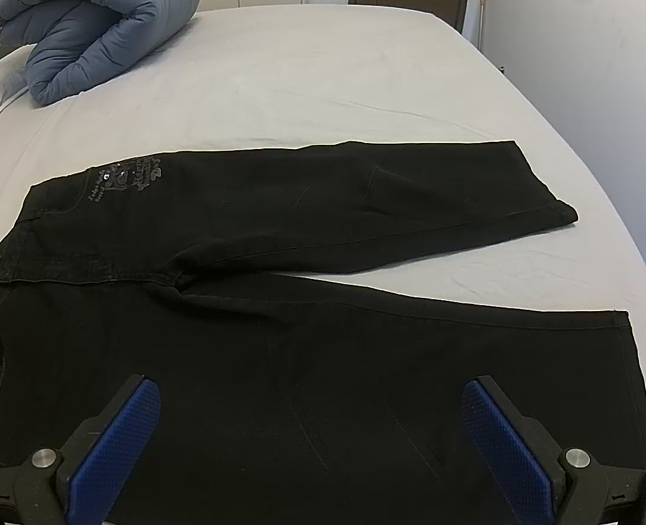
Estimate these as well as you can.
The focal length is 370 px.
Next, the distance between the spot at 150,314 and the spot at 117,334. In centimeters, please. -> 4.4
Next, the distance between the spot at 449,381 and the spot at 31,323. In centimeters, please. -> 48.9
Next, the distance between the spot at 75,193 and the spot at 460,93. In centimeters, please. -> 81.2
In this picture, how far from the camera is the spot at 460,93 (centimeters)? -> 75.4
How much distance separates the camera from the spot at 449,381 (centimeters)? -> 33.1
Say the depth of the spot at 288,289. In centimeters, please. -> 39.9
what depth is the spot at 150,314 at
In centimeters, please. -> 37.3
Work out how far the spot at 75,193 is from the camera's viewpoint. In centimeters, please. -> 51.0
